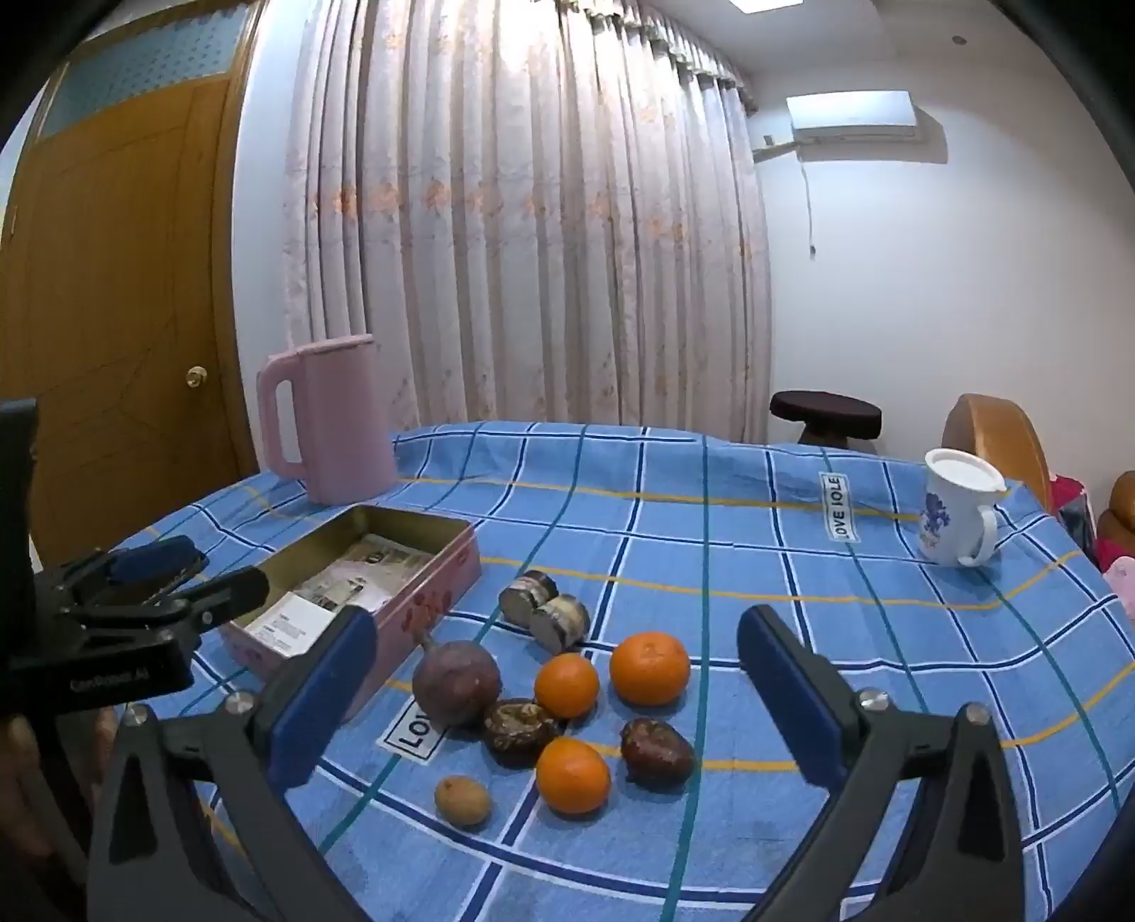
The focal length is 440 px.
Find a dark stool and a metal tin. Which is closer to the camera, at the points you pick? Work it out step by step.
Dark stool: at (833, 418), depth ≈ 173.5 cm
Metal tin: at (561, 622), depth ≈ 26.9 cm
Compare the depths: 26.9 < 173.5
Closer to the camera: metal tin
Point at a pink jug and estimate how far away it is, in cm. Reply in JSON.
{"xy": [345, 465], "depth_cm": 52.6}
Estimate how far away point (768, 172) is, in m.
1.930
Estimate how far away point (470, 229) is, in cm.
115.9
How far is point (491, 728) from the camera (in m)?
0.198
